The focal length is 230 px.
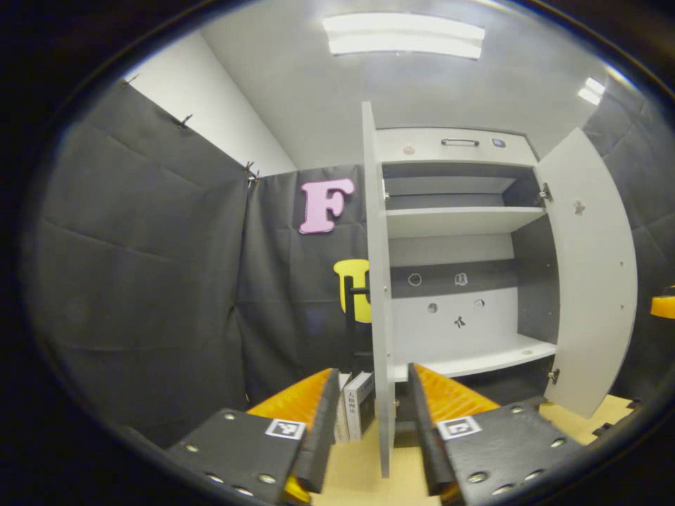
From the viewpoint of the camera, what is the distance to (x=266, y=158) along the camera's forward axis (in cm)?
28.2

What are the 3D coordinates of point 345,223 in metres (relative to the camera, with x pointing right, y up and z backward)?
(0.007, 0.028, -0.188)

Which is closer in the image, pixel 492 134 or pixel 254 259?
pixel 492 134

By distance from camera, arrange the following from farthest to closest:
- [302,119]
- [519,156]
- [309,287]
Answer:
1. [302,119]
2. [309,287]
3. [519,156]

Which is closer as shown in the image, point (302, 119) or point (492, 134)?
point (492, 134)

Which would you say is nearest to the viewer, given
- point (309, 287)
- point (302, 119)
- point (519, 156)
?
point (519, 156)

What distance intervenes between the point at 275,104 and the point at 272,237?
29.9cm

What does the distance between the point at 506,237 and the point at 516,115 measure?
29.8 cm

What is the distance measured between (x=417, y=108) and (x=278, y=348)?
1.215ft

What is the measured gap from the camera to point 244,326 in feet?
0.604

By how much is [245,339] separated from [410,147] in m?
0.209

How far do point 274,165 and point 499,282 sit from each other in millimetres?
294

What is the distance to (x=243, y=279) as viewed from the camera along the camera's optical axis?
0.631ft

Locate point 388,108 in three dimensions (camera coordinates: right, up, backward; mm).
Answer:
(63, 238, -256)

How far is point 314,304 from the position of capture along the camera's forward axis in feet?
0.594

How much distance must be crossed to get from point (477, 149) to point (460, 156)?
12mm

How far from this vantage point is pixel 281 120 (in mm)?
299

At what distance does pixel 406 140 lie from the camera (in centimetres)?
9.6

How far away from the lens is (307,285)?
185 millimetres

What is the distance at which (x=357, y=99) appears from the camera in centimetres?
27.7

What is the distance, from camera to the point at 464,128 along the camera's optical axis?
0.288ft

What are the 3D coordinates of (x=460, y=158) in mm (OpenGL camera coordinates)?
(59, 54, -90)

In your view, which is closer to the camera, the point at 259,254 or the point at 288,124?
the point at 259,254
